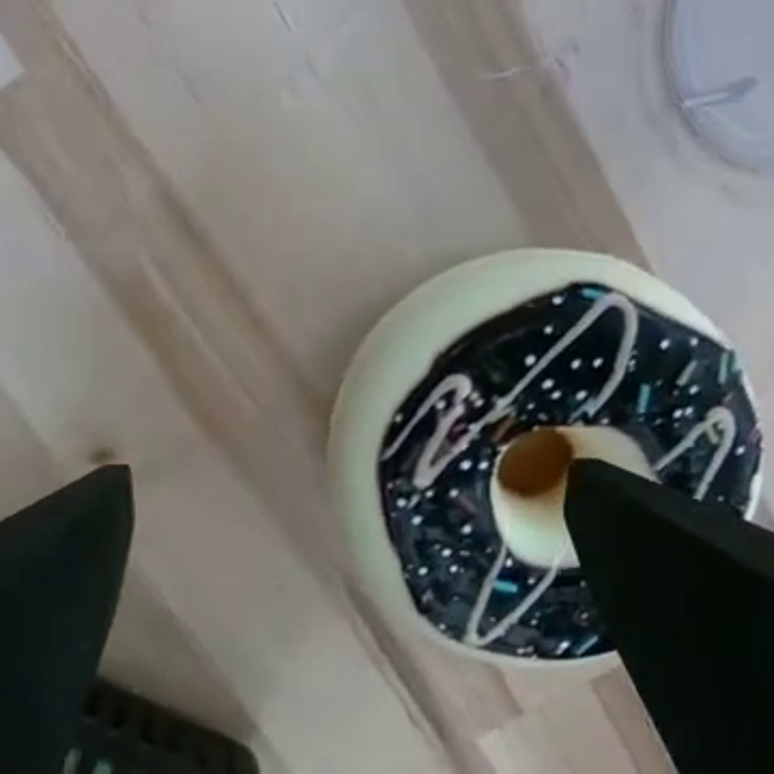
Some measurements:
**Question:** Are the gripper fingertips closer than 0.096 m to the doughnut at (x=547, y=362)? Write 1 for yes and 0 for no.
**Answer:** 1

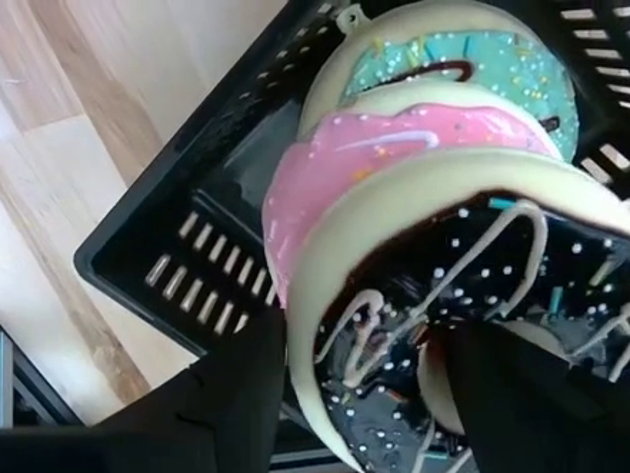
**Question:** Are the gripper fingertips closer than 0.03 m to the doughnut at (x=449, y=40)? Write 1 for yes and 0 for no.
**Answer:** 0

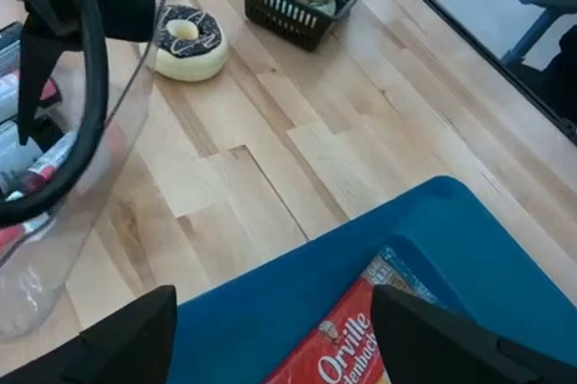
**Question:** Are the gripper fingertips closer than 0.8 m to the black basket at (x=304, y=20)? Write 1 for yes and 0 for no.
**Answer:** 1

